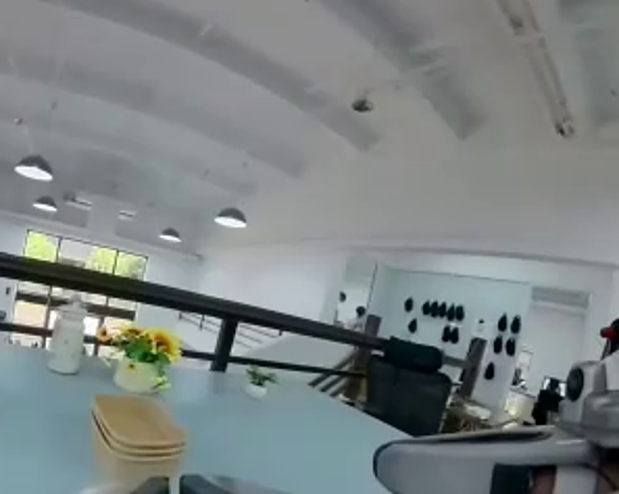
I'd like the distance from the camera to the spot at x=78, y=390.
[A] 3.2 feet
[B] 1.6 feet
[C] 0.4 feet
[D] 0.8 feet
[B] 1.6 feet
Which one is closer to the lens, the spot at x=238, y=269 or the spot at x=78, y=99, in this image?
[A] the spot at x=238, y=269
[B] the spot at x=78, y=99
[B] the spot at x=78, y=99
Depth reading at the spot at x=199, y=34?
[A] 10.5 feet
[B] 5.2 feet
[A] 10.5 feet
What is the distance between the spot at x=451, y=182 and the spot at x=359, y=288, measured point to point?
[A] 7.8 feet
[B] 4.1 feet
[A] 7.8 feet
Depth check: which is nearer the camera, the spot at x=359, y=288 or the spot at x=451, y=182?
[A] the spot at x=359, y=288
[B] the spot at x=451, y=182
[B] the spot at x=451, y=182
What depth does the camera see the spot at x=367, y=71 at?
[A] 59.1 feet
[B] 27.0 feet
[C] 12.3 feet
[D] 129.5 feet
[C] 12.3 feet
